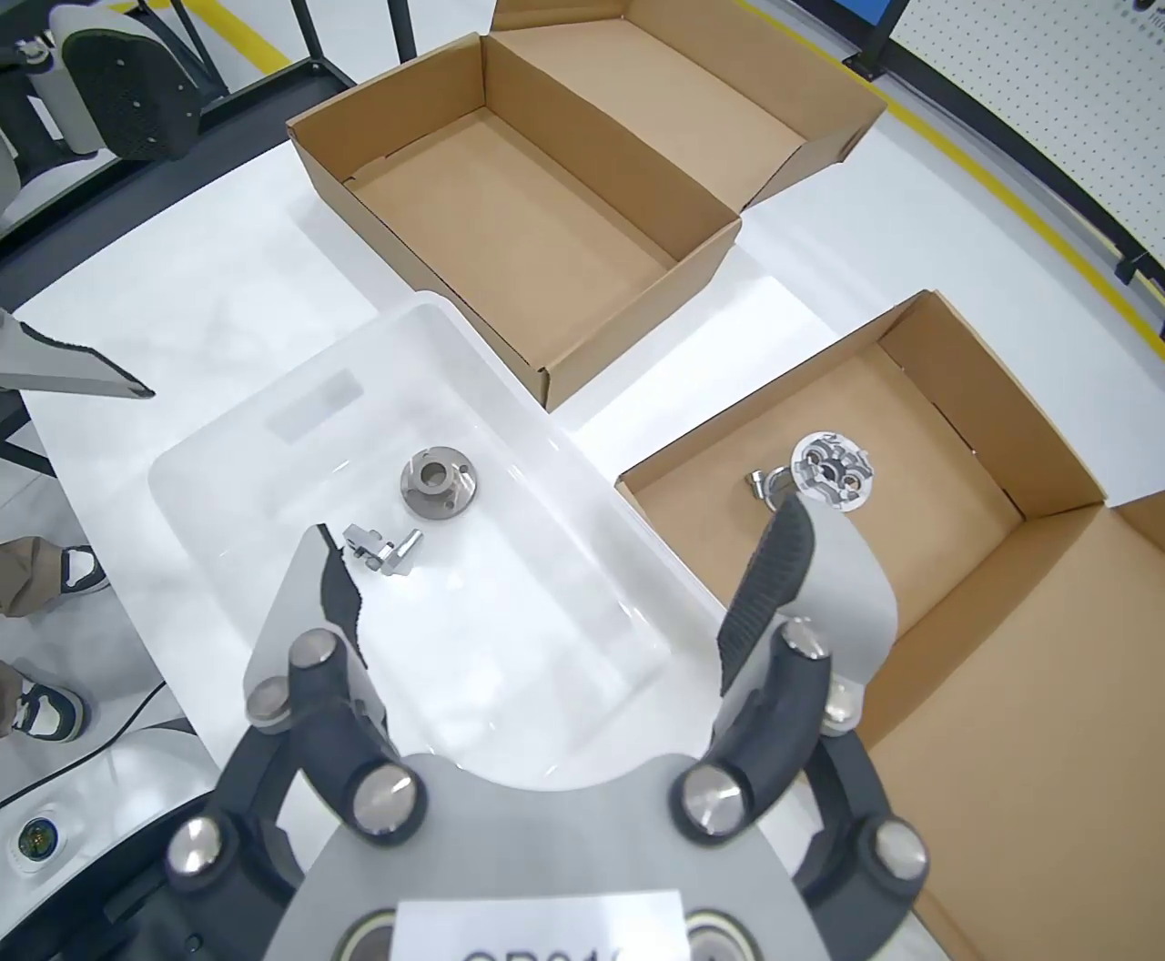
the round metal flange located at (439, 479)_width (m) = 0.056
